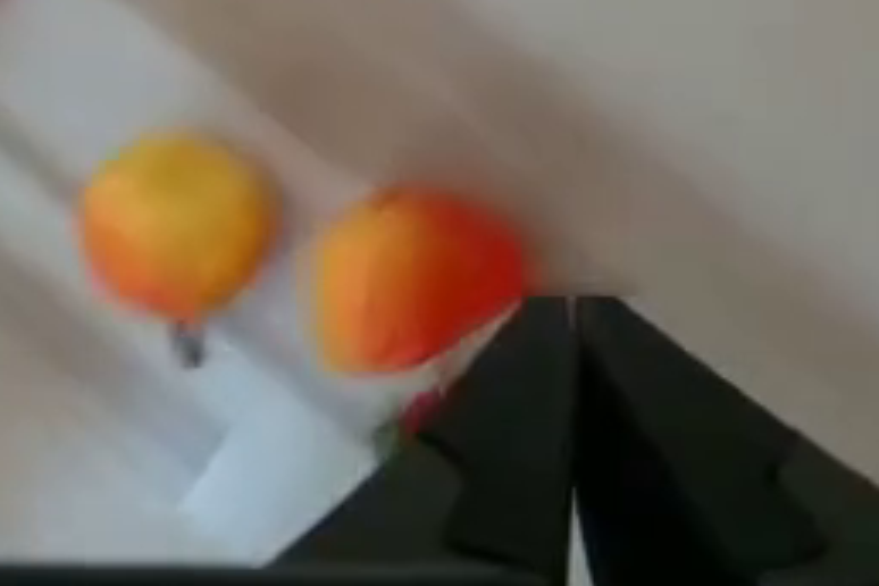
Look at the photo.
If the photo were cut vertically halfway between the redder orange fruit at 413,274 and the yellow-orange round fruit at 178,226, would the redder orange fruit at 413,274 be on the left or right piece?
right
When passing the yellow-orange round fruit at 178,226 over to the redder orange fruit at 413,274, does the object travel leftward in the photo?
no
